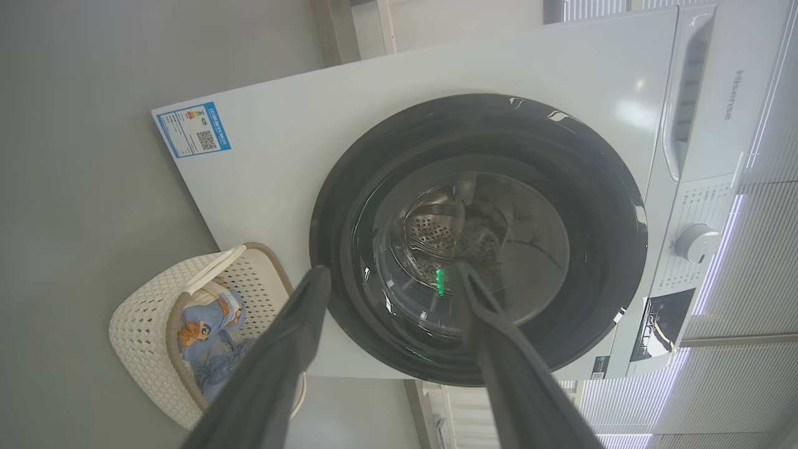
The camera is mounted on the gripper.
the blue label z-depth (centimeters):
43.7
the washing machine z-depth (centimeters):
34.8
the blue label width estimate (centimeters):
6.7
